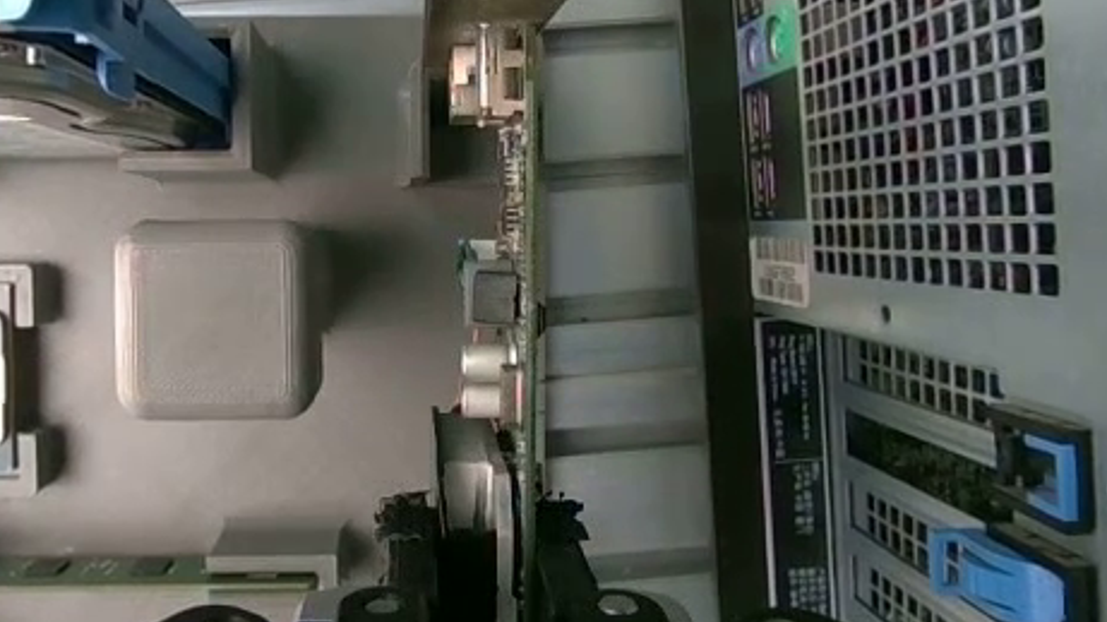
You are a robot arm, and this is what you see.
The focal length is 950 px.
Operator: how long is the blue clip @ <983, 572>
Reply in plain English.
Robot: My estimate is 2.2 cm.
Operator: please estimate depth for the blue clip @ <983, 572>
Reply in plain English.
Robot: About 15.2 cm from the camera.
